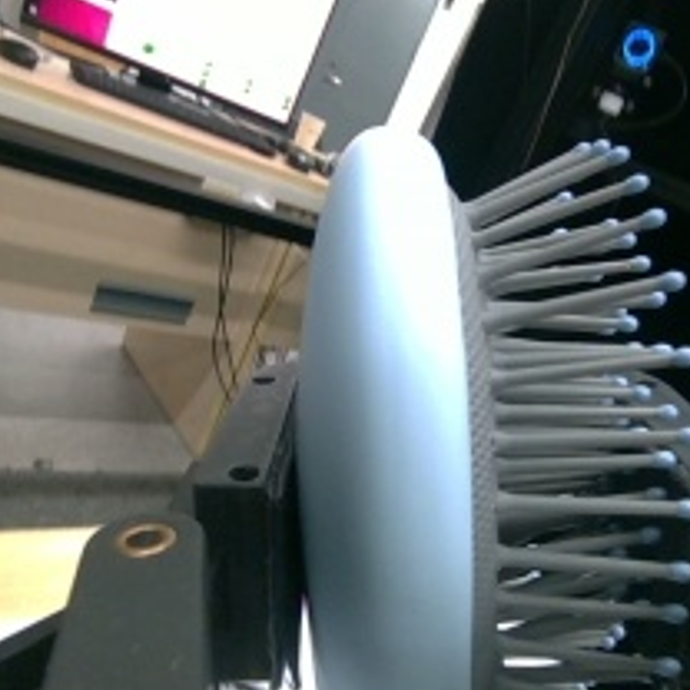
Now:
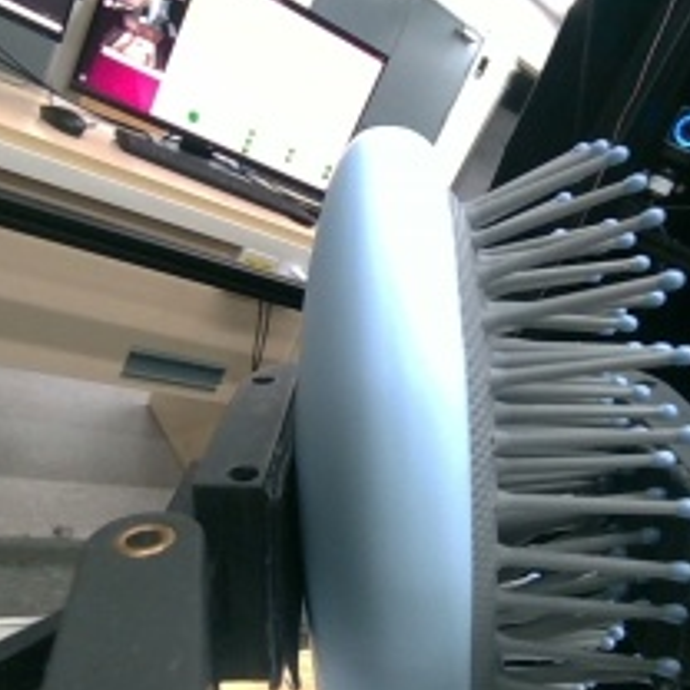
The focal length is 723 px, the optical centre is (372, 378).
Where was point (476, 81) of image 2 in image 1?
[444, 12]
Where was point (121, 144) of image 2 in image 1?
[76, 77]
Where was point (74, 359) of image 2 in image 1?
[43, 295]
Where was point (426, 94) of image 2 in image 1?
[393, 29]
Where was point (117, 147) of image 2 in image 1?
[73, 80]
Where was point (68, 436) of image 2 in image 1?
[43, 375]
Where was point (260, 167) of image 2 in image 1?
[219, 100]
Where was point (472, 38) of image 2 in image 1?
out of view
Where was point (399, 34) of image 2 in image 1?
out of view
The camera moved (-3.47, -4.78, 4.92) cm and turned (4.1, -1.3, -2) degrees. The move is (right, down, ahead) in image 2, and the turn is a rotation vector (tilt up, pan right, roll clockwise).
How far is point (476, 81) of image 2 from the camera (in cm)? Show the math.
Same point in image 1: (444, 12)
Lens distortion: small
Without the rotation = (444, 12) rotated by (-4.1, 1.3, 2) degrees = (469, 77)
Shift in x = 469 - 476 = -7 px, too small to triangulate
Depth ≈ 483.3 cm
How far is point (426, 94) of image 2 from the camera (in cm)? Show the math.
Same point in image 1: (393, 29)
Lens distortion: small
Without the rotation = (393, 29) rotated by (-4.1, 1.3, 2) degrees = (419, 92)
Shift in x = 419 - 426 = -7 px, too small to triangulate
Depth ≈ 467.5 cm
